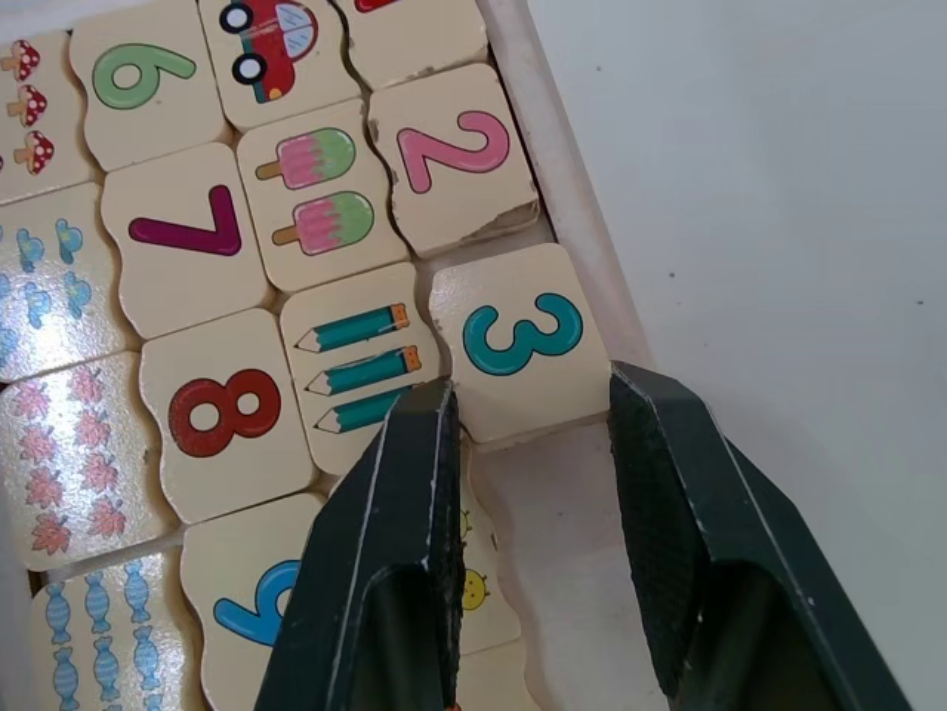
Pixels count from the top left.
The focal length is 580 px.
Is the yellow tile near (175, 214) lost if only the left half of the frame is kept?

No.

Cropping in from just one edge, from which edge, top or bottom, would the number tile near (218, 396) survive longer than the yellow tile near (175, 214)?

Top.

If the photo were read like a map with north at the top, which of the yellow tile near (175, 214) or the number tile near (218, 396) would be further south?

The number tile.

